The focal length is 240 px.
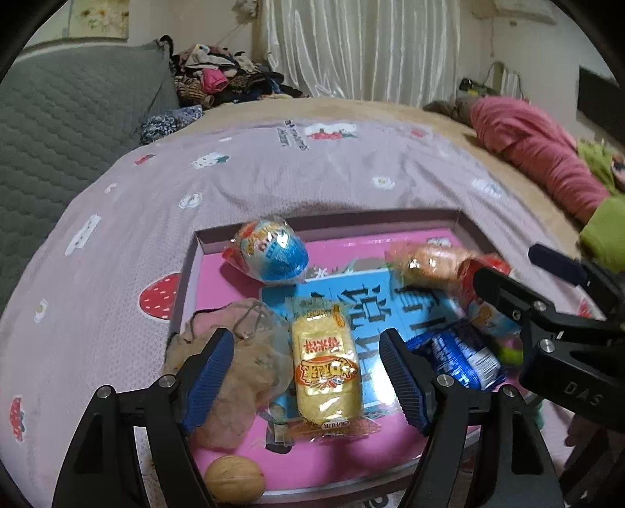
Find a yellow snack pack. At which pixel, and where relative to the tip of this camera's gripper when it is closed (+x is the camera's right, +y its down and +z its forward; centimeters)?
[326,363], offset (1.1, 2.1, 0.4)

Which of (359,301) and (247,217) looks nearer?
(359,301)

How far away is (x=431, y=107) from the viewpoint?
3.918 feet

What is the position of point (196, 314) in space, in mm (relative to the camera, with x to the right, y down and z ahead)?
(-73, 30, 143)

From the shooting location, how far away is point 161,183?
1.120ft

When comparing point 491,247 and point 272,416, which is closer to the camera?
point 272,416

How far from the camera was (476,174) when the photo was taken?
389mm

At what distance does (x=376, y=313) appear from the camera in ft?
0.61

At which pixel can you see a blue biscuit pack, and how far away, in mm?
[465,360], 130 mm

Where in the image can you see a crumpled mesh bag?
(234, 363)

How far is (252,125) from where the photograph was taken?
22.32 inches

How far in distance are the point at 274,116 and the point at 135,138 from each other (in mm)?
569

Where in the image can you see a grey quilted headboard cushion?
(70,117)

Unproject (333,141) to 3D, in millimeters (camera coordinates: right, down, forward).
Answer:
(52, -266, 458)

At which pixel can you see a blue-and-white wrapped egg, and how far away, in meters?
(273,252), 0.177 meters

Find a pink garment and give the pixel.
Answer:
(539, 148)

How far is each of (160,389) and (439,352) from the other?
0.16 metres

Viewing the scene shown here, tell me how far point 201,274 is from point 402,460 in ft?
0.73

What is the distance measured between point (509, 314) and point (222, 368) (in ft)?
0.46

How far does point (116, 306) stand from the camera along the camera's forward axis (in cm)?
18.2

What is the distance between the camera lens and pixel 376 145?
44.2 cm

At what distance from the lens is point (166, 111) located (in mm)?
903
